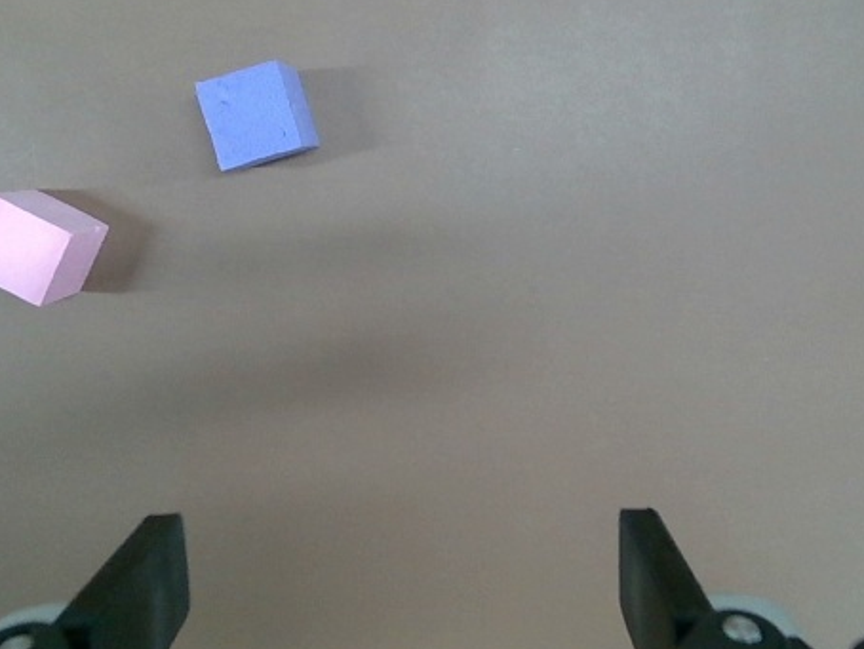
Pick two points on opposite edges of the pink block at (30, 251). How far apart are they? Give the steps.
Physical size: about 7.6 cm
Opposite edges: (11, 291), (56, 199)
Size in pixels = sqrt((56 - 11)^2 + (291 - 199)^2) = 102 px
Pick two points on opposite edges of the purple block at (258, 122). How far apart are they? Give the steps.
Physical size: about 6.2 cm
Opposite edges: (243, 71), (270, 160)
Size in pixels = sqrt((270 - 243)^2 + (160 - 71)^2) = 93 px
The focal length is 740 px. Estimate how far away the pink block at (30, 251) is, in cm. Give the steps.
Depth = focal length * physical size / size in pixels = 740 * 7.6 / 102 = 55.1 cm
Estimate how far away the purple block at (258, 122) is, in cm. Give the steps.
Depth = focal length * physical size / size in pixels = 740 * 6.2 / 93 = 49.3 cm
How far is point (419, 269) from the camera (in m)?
0.57
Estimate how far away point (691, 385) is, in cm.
58.0
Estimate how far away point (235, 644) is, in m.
0.61
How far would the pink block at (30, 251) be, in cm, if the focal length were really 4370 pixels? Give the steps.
Depth = focal length * physical size / size in pixels = 4370 * 7.6 / 102 = 325.6 cm
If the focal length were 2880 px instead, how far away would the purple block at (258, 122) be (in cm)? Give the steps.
Depth = focal length * physical size / size in pixels = 2880 * 6.2 / 93 = 192.0 cm
